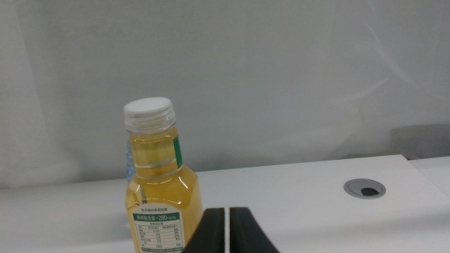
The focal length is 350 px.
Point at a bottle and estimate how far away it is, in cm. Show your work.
Pixel: (163, 201)
Opposite edges: (126, 192), (197, 181)
Apparent size = √((197 - 126)² + (192 - 181)²) = 72 px
True size ≈ 6.1 cm
Distance from the camera = focal length · true size / apparent size = 350 · 6.1 / 72 = 29.7 cm
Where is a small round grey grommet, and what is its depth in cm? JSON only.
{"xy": [364, 188], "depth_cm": 51.2}
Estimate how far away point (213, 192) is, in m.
0.544
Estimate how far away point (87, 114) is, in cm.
58.6
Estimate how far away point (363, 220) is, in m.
0.449
